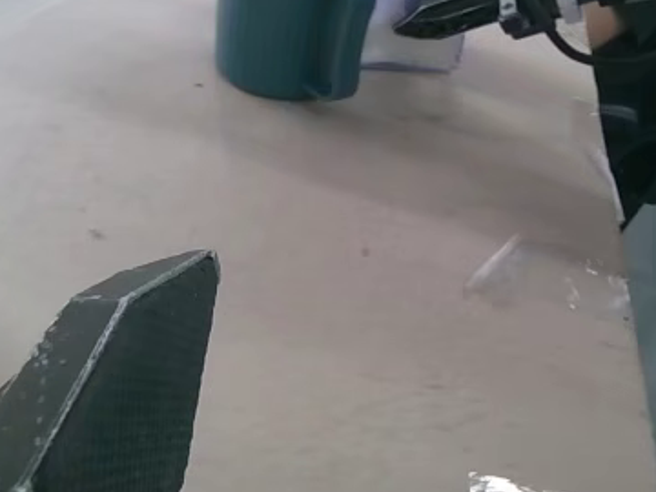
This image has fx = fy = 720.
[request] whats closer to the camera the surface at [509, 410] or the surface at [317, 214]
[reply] The surface at [509, 410]
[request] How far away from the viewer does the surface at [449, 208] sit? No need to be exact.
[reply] Around 35 cm
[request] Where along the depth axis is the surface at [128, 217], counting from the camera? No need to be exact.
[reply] Around 31 cm
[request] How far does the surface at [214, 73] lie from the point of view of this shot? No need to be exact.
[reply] Around 42 cm
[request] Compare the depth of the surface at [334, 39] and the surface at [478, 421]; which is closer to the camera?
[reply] The surface at [478, 421]
